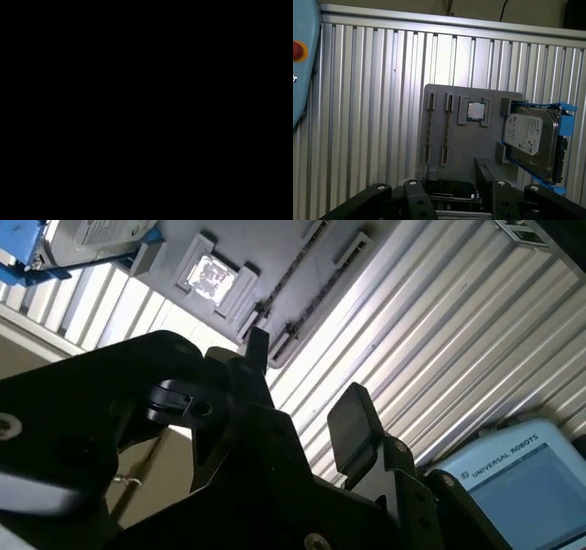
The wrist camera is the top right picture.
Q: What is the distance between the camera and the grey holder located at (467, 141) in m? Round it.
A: Approx. 0.37 m
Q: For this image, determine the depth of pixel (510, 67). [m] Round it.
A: Approx. 0.38 m
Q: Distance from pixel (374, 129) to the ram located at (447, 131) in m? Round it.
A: Approx. 0.15 m
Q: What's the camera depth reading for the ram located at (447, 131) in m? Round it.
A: Approx. 0.37 m
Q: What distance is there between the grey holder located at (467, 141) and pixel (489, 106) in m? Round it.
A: Approx. 0.09 m
